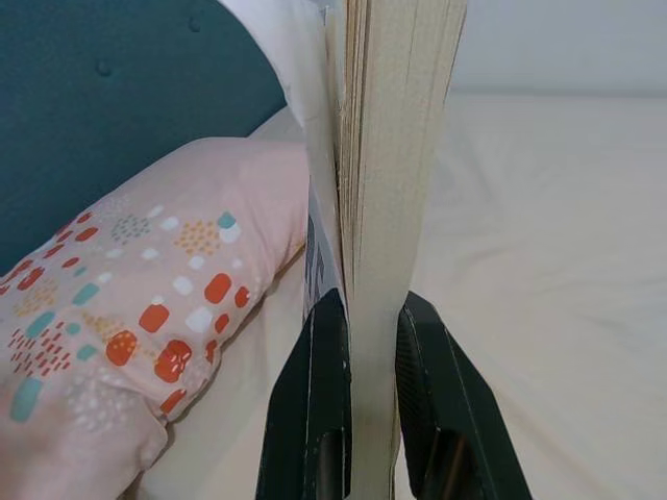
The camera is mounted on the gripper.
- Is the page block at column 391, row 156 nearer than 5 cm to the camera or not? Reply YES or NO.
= NO
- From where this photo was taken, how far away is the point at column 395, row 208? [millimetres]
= 77
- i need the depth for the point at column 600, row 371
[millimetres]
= 398
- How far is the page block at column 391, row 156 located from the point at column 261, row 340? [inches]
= 18.8
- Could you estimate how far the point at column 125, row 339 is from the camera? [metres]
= 0.434
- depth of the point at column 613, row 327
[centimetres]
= 42.8
